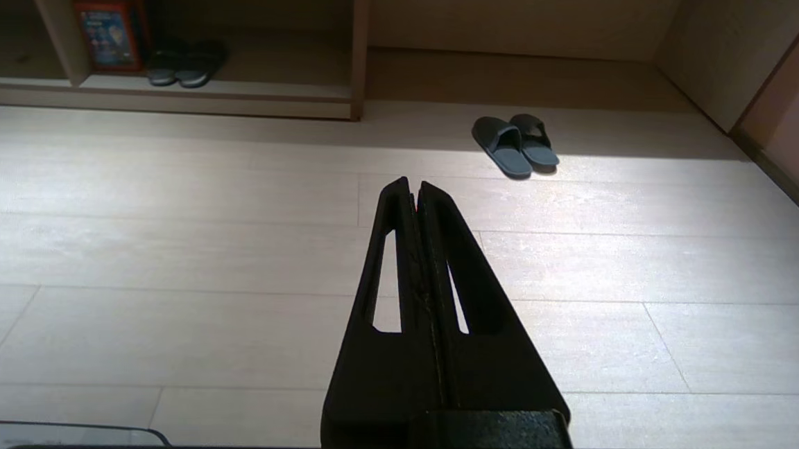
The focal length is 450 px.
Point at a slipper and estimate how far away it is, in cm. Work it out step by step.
Position in the image: (496, 135)
Opposite edges: (491, 158), (519, 133)
Size in pixels = sqrt((519 - 491)**2 + (158 - 133)**2) = 38 px
Real size ~ 11.2 cm
Depth = focal length * real size / size in pixels = 450 * 11.2 / 38 = 132.6 cm
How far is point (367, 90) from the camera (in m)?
1.496
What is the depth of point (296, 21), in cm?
163.9
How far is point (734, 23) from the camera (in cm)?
139.2
